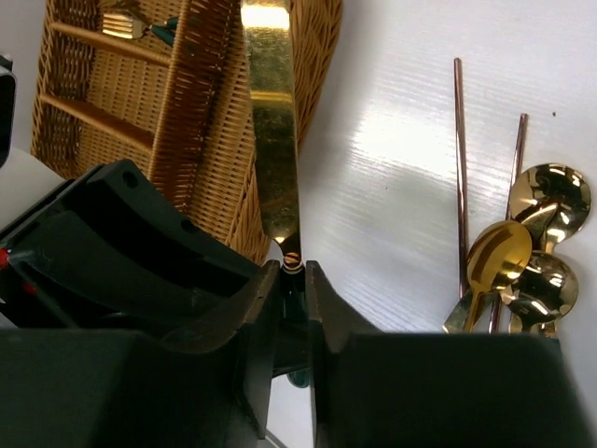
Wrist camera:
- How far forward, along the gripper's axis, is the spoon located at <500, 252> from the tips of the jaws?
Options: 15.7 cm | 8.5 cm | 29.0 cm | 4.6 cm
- 4.6 cm
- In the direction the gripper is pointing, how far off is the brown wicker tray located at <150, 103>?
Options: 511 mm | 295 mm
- 295 mm
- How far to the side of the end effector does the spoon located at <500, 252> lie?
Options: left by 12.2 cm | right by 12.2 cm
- right by 12.2 cm
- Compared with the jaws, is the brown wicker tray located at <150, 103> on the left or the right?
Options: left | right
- left
